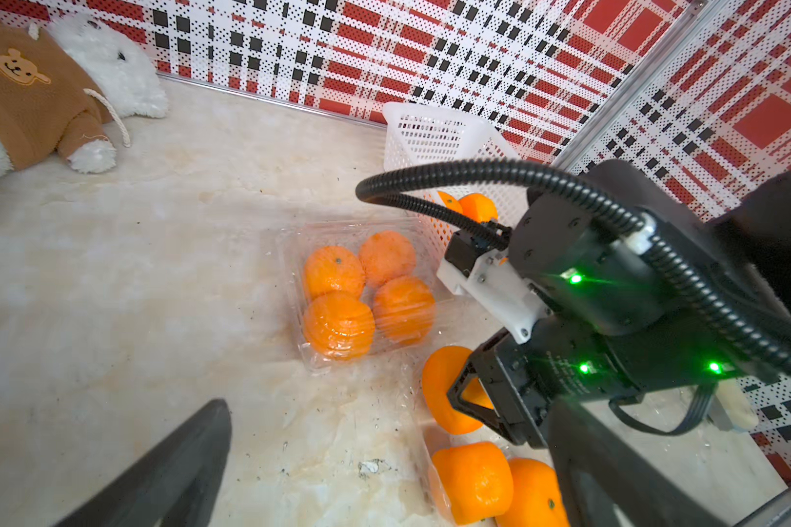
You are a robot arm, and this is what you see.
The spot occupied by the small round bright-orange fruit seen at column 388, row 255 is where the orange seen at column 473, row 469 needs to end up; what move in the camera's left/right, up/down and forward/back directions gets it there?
Left: 72 mm, up: 164 mm, forward: 115 mm

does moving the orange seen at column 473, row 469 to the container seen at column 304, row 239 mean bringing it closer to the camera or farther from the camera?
Farther

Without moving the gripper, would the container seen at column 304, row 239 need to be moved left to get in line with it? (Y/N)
N

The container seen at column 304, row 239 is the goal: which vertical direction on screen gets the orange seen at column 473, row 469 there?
Up

